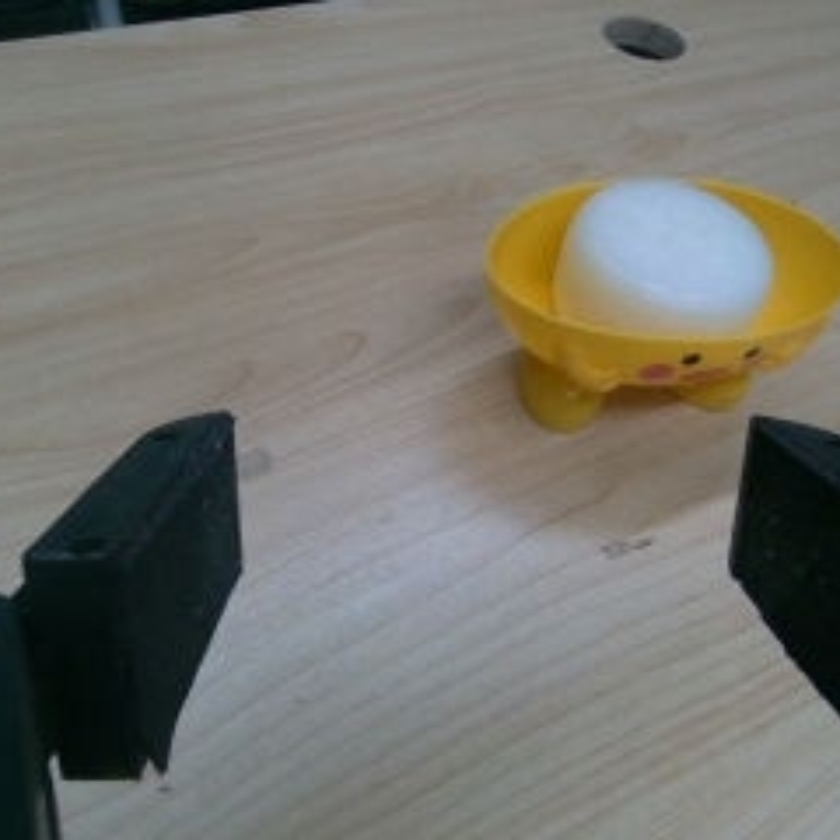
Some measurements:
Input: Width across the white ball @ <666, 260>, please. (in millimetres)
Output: 65
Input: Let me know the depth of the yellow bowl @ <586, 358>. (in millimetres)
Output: 228
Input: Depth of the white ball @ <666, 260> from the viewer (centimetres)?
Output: 22.7
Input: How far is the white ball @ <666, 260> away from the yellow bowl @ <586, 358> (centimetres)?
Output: 3.8
